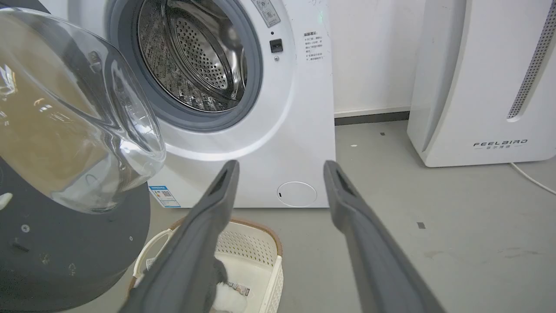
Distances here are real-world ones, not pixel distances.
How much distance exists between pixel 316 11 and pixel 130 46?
1.383 ft

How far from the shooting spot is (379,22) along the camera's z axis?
29.39 inches

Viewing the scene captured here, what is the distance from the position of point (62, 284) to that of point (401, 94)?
107.1 centimetres

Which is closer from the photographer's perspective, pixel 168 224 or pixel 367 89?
pixel 168 224

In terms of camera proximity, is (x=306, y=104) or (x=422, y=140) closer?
(x=306, y=104)

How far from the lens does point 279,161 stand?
1.778ft

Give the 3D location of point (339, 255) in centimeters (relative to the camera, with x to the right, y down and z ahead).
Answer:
(16.3, 26.0, 54.4)

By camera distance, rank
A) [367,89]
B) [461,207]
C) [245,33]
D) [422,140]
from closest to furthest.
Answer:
1. [245,33]
2. [461,207]
3. [422,140]
4. [367,89]

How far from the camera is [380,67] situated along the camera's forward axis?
0.834 metres

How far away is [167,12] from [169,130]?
46.6cm

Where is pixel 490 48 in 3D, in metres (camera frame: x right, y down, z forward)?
(0.473, -0.232, 0.446)

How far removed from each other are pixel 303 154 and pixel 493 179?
0.603m

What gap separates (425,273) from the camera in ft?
1.543

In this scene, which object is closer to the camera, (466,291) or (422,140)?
(466,291)

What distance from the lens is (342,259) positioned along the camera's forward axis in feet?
1.758

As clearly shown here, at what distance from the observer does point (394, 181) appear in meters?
0.696

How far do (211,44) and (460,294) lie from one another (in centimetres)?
98.6

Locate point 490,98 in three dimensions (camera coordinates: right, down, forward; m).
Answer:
(0.538, -0.139, 0.514)

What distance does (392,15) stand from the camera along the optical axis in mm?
729

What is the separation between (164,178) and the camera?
2.154 ft

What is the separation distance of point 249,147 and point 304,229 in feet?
0.961

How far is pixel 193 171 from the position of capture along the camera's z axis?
2.028 ft

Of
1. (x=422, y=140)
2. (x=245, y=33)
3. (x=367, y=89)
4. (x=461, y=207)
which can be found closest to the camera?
(x=245, y=33)
